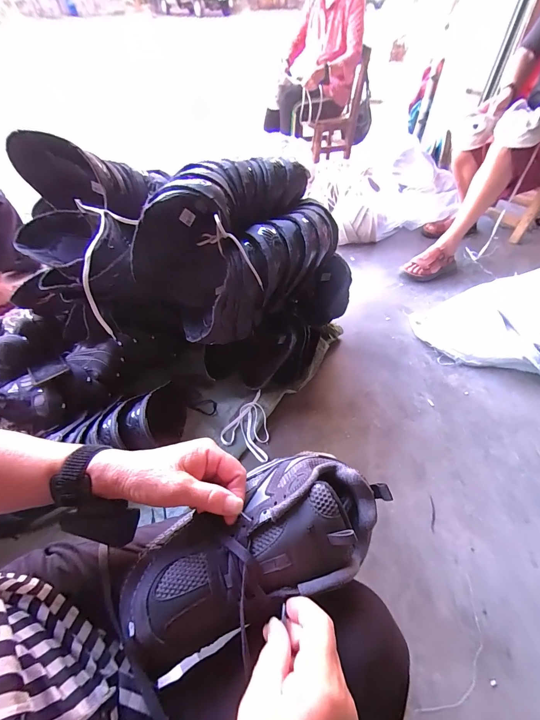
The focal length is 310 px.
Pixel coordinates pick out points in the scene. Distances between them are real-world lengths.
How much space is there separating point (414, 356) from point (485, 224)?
1088 millimetres

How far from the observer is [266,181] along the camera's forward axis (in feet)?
2.432

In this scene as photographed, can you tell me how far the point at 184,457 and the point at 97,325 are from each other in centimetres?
66.8

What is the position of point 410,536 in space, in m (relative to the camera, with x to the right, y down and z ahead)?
(0.320, 0.403, 0.673)

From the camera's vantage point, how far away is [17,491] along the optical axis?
0.266 meters

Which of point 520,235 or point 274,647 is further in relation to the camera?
point 520,235

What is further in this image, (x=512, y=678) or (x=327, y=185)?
(x=327, y=185)

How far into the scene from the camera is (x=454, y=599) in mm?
594

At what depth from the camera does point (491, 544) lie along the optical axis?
65.6cm

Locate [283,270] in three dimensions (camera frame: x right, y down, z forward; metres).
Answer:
(0.031, -0.198, 0.708)

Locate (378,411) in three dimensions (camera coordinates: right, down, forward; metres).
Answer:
(0.318, 0.152, 0.887)

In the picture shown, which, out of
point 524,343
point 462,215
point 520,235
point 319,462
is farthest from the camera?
point 520,235

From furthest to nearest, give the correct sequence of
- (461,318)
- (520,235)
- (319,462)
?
1. (520,235)
2. (461,318)
3. (319,462)

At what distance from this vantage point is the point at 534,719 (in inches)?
19.13

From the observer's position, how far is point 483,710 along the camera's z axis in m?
0.496

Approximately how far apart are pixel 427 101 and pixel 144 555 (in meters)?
2.839

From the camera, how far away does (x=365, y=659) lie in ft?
0.751

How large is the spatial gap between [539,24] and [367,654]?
7.133 ft

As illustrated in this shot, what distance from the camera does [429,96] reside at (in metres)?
2.070

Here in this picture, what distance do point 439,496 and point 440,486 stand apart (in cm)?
2.8

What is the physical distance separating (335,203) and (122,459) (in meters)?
1.650

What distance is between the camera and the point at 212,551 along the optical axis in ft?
0.870

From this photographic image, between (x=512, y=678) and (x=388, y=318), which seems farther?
(x=388, y=318)
